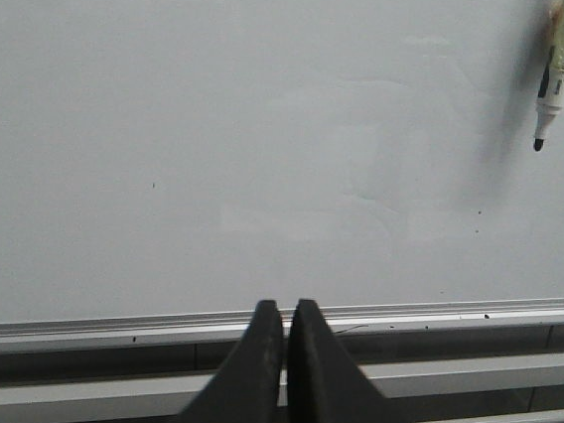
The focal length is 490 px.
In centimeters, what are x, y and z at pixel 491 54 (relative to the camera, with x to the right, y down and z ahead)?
(11.6, -8.7, 27.0)

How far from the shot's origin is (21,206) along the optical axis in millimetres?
264

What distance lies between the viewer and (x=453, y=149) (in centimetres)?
28.7

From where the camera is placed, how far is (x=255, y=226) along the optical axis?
28.6 cm

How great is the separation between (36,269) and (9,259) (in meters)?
0.01

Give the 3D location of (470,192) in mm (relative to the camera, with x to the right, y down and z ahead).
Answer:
(115, -12, 299)

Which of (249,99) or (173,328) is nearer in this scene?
(249,99)

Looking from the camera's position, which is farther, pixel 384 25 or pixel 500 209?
pixel 500 209

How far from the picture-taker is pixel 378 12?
253mm

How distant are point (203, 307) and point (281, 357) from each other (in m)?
0.22

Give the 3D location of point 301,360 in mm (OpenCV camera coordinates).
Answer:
(3, 26, 88)

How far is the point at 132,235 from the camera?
277mm

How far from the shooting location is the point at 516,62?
27.4 centimetres

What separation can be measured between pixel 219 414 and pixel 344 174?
0.731 feet

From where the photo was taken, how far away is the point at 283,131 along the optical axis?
0.879 ft

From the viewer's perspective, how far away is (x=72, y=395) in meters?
0.30

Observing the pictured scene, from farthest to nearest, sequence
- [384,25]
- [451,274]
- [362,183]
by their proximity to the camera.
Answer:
[451,274], [362,183], [384,25]

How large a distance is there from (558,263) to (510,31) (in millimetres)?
160

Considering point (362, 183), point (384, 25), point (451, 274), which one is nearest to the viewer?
point (384, 25)

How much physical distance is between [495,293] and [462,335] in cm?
3.7

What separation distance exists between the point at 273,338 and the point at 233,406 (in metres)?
0.02

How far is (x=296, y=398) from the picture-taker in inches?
3.55

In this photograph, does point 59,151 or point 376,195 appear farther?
point 376,195
